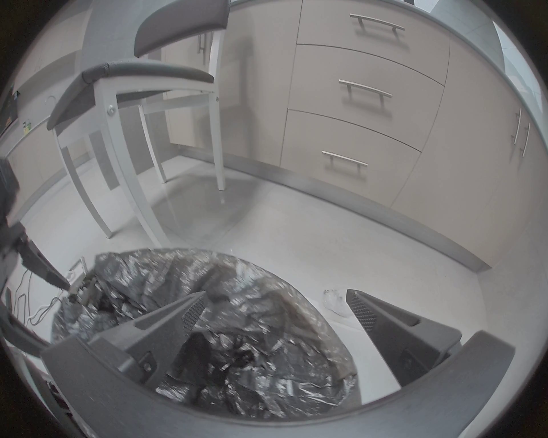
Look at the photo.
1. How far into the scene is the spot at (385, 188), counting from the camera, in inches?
16.9
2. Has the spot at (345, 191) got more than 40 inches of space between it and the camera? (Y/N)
N.
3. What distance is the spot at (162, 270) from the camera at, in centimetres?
10.0
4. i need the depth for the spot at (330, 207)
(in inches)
23.9
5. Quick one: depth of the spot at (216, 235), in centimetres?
43.7
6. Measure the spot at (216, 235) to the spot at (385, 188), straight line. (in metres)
0.581
